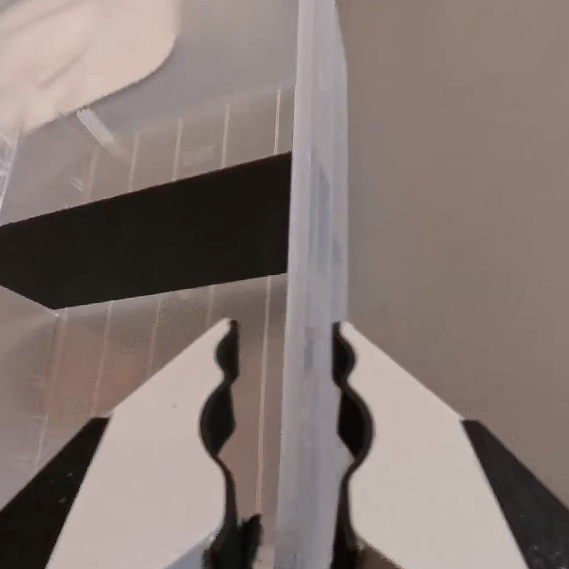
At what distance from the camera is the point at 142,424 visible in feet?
0.289

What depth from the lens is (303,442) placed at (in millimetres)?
113

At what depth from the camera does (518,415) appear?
0.570ft

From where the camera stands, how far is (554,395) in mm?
173
